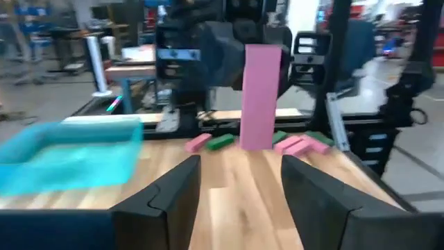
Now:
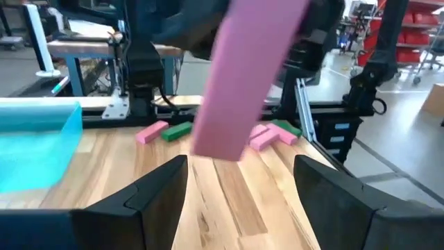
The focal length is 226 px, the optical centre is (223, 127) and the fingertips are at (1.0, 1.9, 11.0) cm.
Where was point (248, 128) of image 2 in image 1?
[276, 138]
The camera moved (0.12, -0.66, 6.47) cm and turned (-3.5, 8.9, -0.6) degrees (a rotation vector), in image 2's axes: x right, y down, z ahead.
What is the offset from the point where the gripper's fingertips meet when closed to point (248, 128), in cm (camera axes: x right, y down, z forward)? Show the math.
In image 1: (276, 138)
Lens distortion: small
With the camera's turn undone = (276, 138) rotated by (3.5, -8.9, 0.6) degrees = (240, 124)
Parallax in x = 240 - 248 = -8 px, too small to triangulate
Depth by eye ≈ 9.6 cm
Right of the camera = (x - centre x) × depth / focal length = (248 - 223) × 9.6 / 226 = 1.1 cm
Down from the camera = (y - centre y) × depth / focal length = (128 - 127) × 9.6 / 226 = 0.0 cm
From the fingertips = (right, down, depth) - fingertips = (1.1, 0.0, 9.6) - (1.0, 1.9, 11.0) = (0.1, -1.9, -1.4) cm
Would the fingertips close on that exact spot? no
